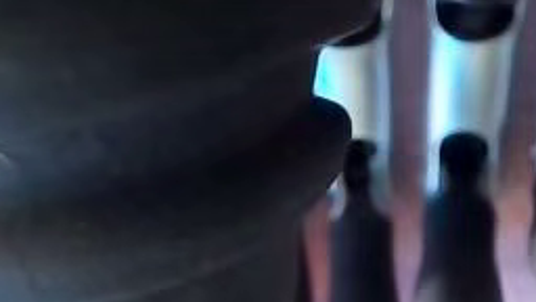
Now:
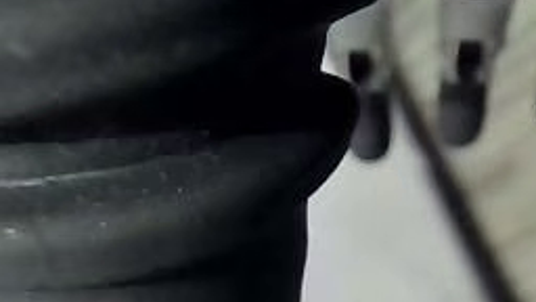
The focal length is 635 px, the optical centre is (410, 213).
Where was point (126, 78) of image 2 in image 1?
on the gripper
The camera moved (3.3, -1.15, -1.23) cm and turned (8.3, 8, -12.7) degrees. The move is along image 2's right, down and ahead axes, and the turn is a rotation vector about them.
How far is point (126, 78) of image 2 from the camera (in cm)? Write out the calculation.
Same point in image 1: it moves with the camera, so can't triangulate
Depth ≈ 4.9 cm
